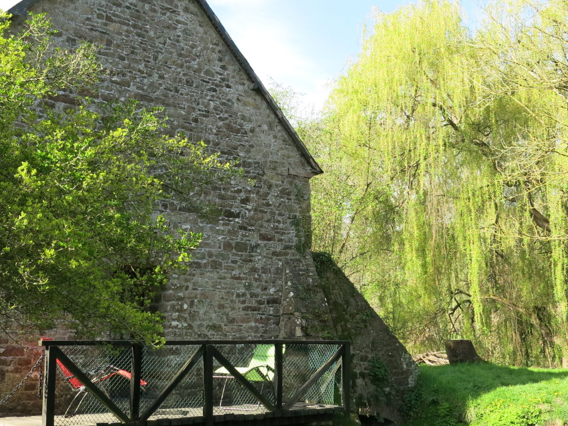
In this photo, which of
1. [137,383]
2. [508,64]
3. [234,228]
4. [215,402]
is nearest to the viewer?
[137,383]

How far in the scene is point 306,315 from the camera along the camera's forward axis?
38.5ft

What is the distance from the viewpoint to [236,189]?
39.3ft

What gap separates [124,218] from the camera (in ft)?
19.9

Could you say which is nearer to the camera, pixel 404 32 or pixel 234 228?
pixel 234 228

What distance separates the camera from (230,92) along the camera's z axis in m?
12.2

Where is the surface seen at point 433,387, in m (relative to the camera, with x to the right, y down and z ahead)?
(2.81, 3.29, 12.93)

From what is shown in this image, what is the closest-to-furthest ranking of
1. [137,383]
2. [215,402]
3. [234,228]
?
[137,383] → [215,402] → [234,228]

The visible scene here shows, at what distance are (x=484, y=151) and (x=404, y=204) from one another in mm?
2105

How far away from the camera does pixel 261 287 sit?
11.9 metres

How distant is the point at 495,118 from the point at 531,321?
4.55 m

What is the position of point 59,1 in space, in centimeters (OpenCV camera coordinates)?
(-338, -318, 1026)

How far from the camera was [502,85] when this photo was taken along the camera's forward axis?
47.1 feet

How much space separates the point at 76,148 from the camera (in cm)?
563

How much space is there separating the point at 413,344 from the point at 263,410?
832cm

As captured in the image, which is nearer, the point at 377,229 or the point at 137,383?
the point at 137,383

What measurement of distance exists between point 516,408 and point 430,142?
6.19 metres

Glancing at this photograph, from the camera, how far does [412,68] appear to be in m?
15.7

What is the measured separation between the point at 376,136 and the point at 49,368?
34.3 ft

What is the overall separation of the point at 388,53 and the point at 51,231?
12569 millimetres

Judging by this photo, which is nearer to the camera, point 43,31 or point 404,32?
point 43,31

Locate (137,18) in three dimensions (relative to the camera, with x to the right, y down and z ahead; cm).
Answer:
(-240, -318, 1120)

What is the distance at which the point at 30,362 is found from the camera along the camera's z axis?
9.09 meters
